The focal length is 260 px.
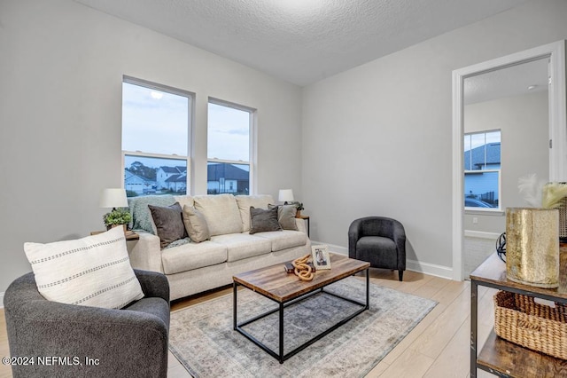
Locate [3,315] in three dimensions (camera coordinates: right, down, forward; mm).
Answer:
(-2407, 1084, 2250)

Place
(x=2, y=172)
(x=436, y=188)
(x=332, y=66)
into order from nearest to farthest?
(x=2, y=172), (x=436, y=188), (x=332, y=66)

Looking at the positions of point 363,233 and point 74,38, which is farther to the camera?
point 363,233

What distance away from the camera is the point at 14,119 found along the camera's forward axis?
2.44 metres

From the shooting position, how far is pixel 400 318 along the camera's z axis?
225 cm

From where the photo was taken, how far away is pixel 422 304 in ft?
8.31

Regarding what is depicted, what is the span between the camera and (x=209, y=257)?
2684 millimetres

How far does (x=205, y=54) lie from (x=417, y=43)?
9.60ft

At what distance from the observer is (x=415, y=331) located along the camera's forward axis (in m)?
2.08

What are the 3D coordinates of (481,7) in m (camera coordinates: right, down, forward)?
(2.11, -1.93, 2.79)

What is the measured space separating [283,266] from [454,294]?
6.38 feet

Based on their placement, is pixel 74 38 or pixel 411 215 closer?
pixel 74 38

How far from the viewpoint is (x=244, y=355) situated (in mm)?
1774

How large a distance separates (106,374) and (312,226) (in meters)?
4.05

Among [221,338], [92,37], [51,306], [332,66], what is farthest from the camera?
[332,66]

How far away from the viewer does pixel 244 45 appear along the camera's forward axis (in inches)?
140

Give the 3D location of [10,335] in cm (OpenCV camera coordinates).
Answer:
(-108, 58, 103)

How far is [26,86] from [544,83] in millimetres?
7405

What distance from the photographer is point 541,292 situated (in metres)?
0.88

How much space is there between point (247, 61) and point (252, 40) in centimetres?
65

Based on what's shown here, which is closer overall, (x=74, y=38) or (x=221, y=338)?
(x=221, y=338)

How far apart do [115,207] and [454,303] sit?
11.3 feet

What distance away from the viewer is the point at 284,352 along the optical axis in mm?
1790
